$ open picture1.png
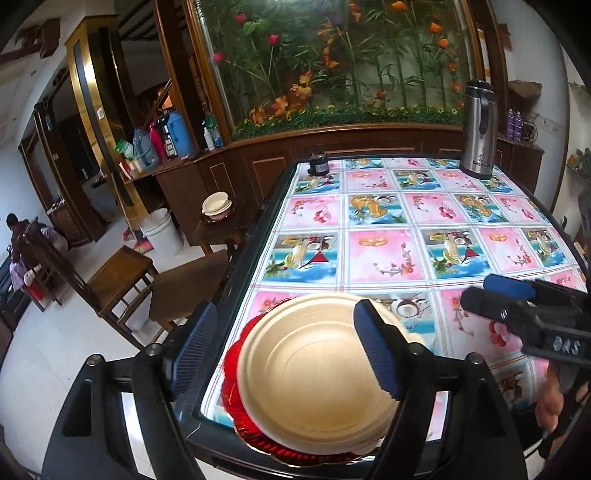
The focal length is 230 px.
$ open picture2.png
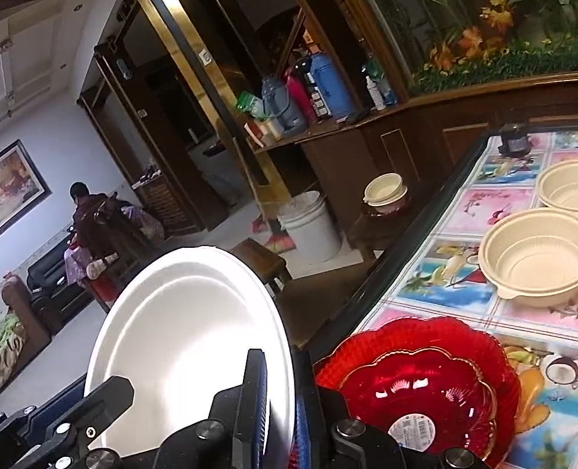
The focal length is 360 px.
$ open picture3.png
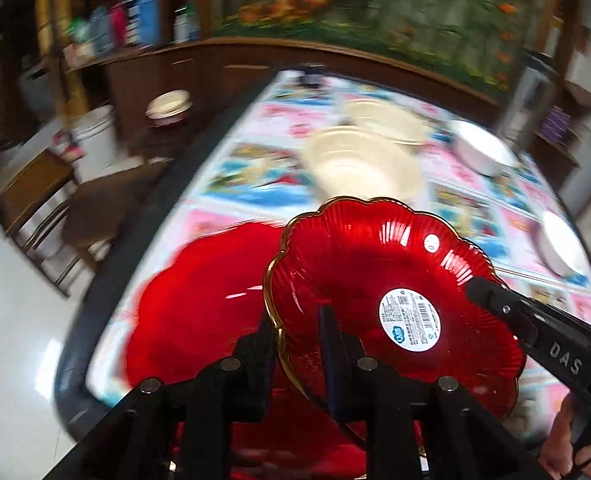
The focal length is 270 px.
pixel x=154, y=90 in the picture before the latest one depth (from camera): 3955 mm
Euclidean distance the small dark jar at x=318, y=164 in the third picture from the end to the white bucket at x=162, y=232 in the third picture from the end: 1536 mm
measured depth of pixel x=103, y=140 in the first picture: 1401 mm
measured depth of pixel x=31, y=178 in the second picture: 3963 mm
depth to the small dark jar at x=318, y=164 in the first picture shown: 643 mm
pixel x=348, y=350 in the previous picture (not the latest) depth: 337 mm
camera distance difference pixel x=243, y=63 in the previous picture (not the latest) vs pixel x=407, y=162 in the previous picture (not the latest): 530 mm
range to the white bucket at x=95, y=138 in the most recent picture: 1263 mm
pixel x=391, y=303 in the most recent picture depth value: 155 mm
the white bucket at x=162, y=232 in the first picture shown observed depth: 1699 mm
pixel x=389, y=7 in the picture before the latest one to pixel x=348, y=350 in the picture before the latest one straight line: 1537 mm
